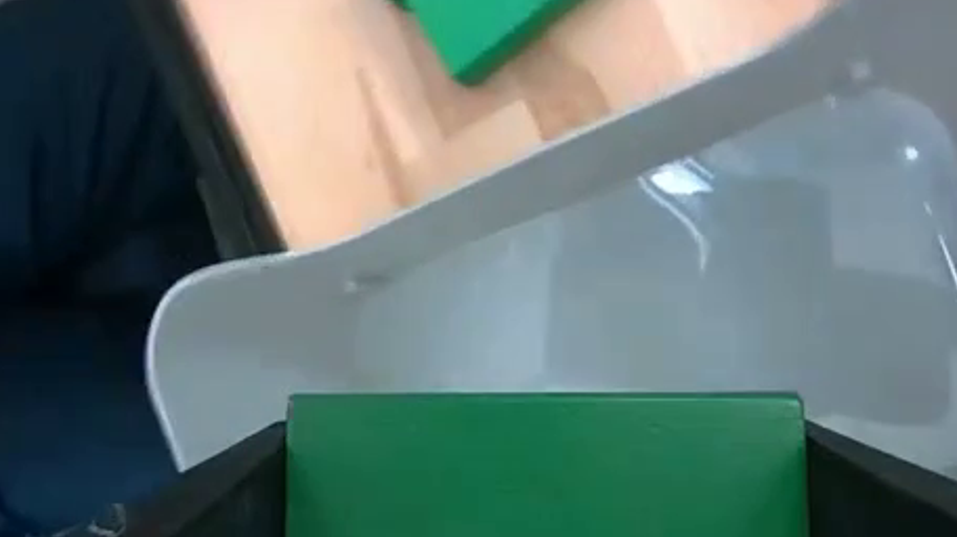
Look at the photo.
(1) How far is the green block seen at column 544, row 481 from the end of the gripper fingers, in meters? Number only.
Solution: 0.009
